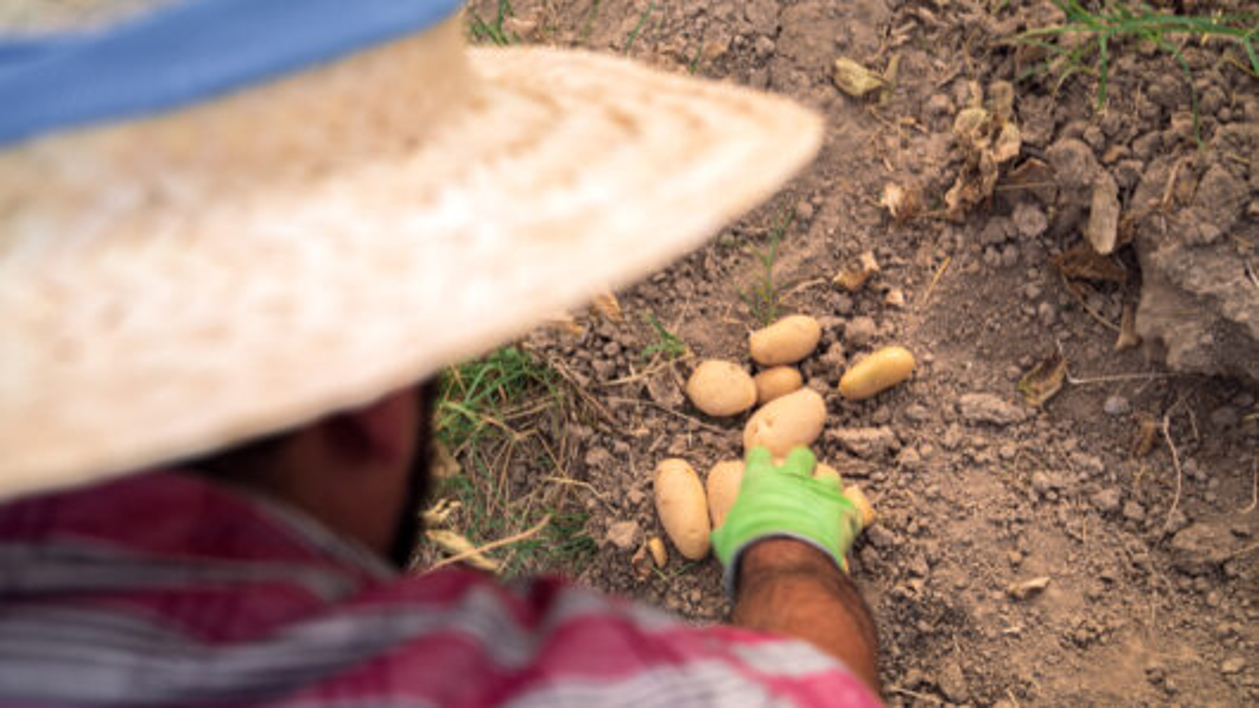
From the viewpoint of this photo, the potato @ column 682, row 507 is 1.02 m away.
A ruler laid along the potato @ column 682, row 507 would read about 0.09 m.
